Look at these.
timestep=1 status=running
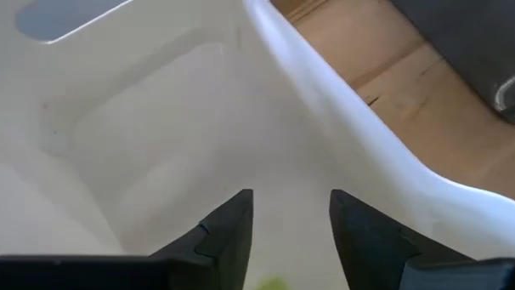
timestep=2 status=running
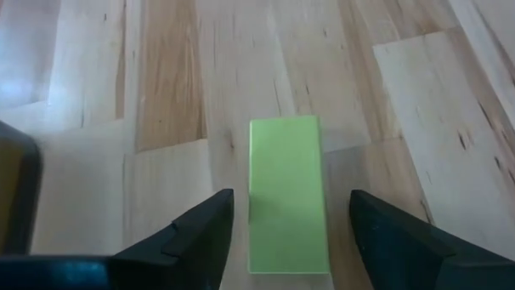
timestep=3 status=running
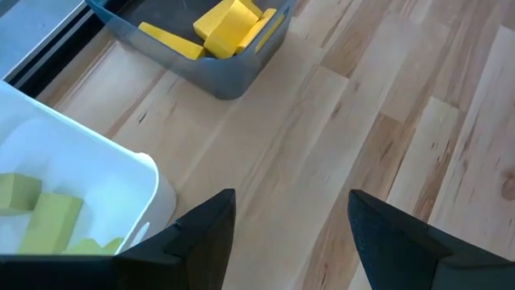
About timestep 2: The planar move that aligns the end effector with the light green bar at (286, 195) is 4 mm left and 6 mm up.
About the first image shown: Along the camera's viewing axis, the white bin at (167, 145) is 161 mm out.
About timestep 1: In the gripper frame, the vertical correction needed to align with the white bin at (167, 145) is 6 mm up.
